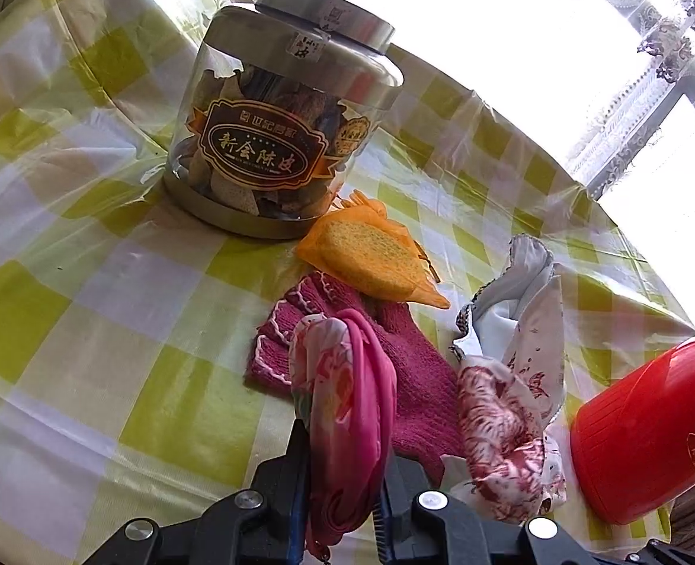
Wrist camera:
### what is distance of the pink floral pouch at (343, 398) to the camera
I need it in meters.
The depth is 0.088 meters.

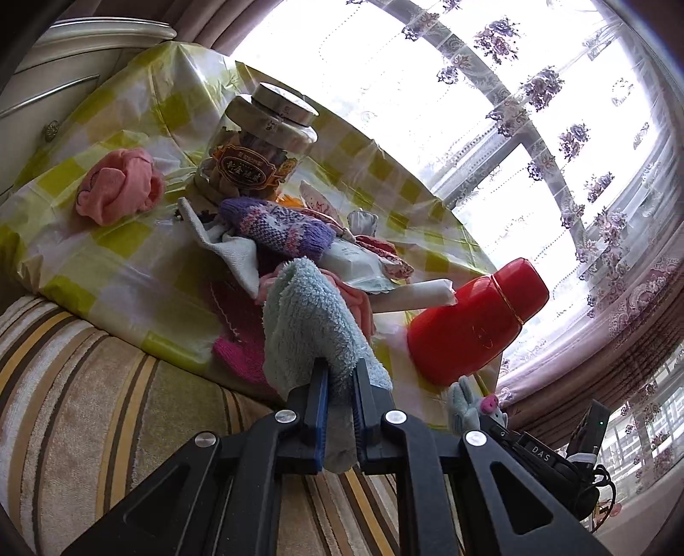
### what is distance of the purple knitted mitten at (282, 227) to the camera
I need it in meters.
The depth is 0.267 meters.

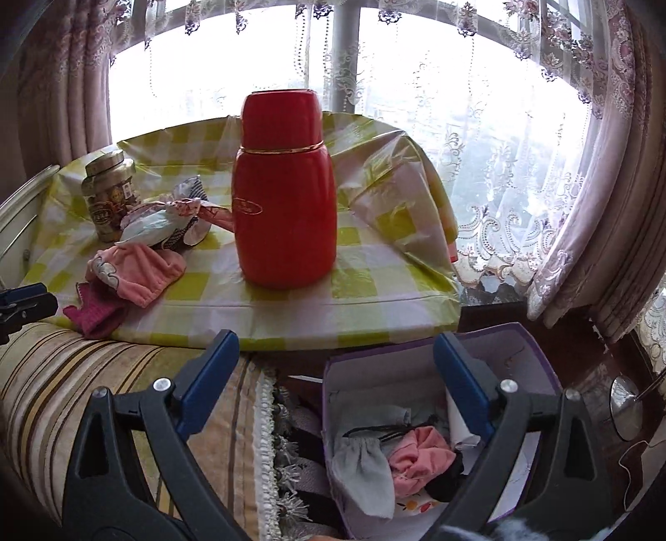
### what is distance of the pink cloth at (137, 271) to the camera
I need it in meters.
The depth is 0.264 meters.

